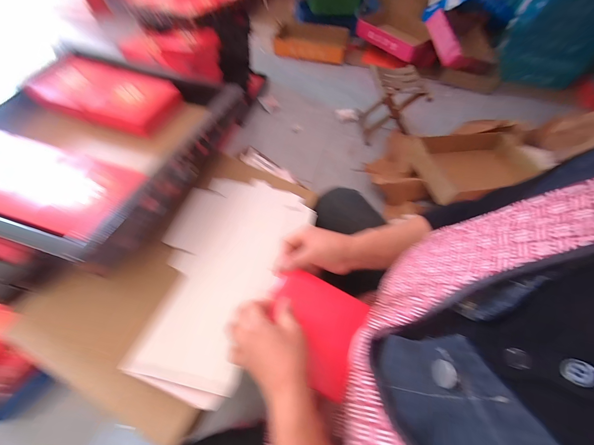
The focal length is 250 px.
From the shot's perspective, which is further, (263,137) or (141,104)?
(263,137)

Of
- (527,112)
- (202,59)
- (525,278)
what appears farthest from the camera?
(527,112)

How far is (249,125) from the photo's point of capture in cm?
132.3

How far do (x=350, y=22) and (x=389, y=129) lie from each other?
1164 mm

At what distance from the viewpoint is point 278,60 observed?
186.4cm

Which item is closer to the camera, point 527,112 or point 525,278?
point 525,278

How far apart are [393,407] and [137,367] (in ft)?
1.062

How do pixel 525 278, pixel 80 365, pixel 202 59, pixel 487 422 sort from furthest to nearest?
pixel 202 59, pixel 80 365, pixel 525 278, pixel 487 422

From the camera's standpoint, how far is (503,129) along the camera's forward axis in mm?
1170

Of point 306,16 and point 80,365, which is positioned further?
point 306,16

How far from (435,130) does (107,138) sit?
5.206ft

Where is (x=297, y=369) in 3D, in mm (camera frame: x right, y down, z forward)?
(1, 150, 254)

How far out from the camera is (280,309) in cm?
32.1

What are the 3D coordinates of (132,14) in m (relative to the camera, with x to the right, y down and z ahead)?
(-0.665, -0.841, 1.011)

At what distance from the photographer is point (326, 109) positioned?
4.926 ft

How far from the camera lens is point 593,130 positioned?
1123 mm

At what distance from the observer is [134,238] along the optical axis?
1.172ft

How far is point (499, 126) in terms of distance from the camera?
45.79 inches

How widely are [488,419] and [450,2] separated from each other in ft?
7.420

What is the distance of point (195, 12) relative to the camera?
984 millimetres

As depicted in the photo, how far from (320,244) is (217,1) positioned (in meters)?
1.416

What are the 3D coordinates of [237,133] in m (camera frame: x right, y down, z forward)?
(-0.313, -0.467, 1.306)

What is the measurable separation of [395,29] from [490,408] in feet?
8.247
